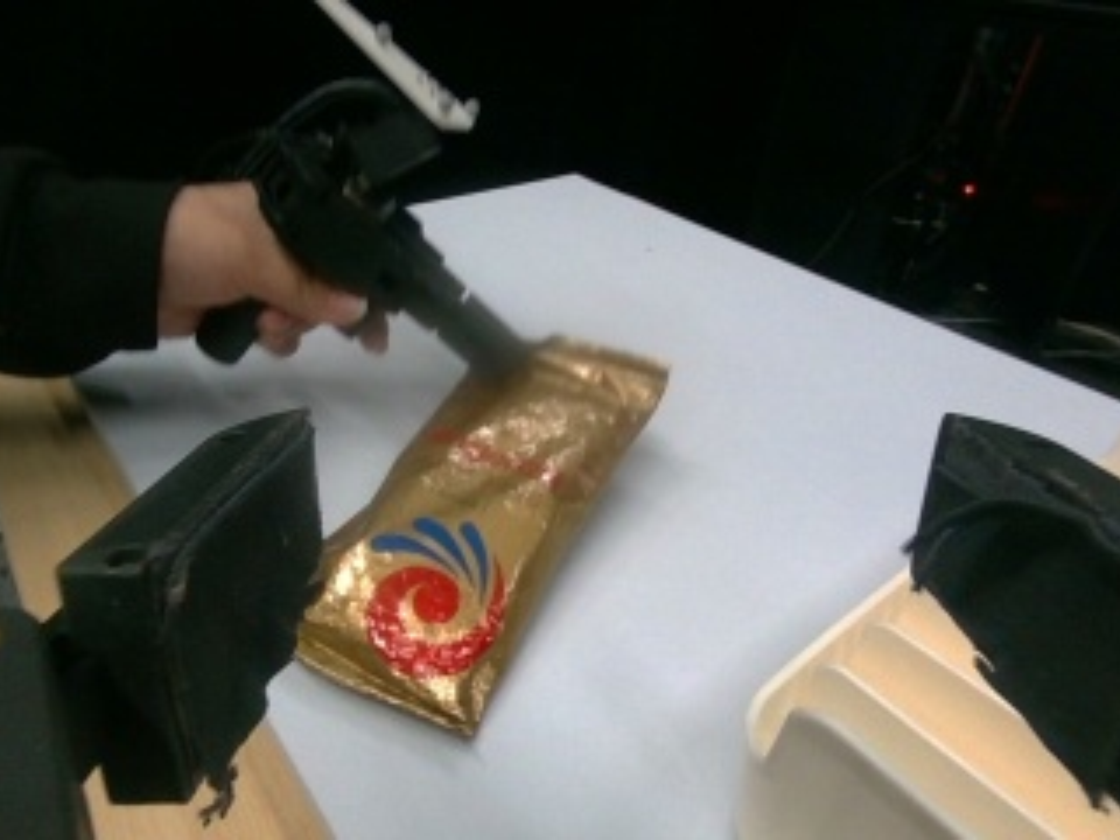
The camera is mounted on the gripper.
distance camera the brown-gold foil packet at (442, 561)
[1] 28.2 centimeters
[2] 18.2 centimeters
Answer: [1]
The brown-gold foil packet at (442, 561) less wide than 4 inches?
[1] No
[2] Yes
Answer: [2]
